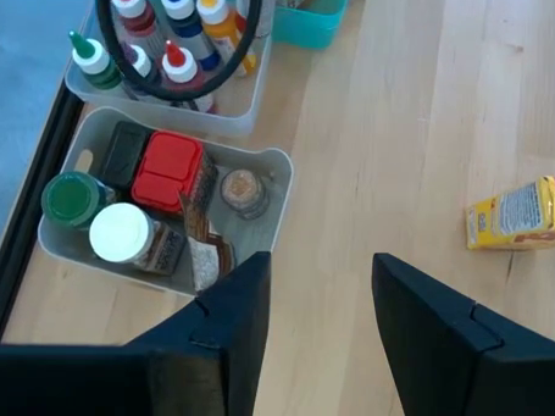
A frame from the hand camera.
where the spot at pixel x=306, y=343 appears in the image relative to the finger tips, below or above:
Below
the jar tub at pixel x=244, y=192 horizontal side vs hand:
Left
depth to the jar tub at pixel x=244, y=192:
35.3 cm
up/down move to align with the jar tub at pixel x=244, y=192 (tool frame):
Down by 5.8 cm
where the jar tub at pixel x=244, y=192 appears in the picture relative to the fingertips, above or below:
Above
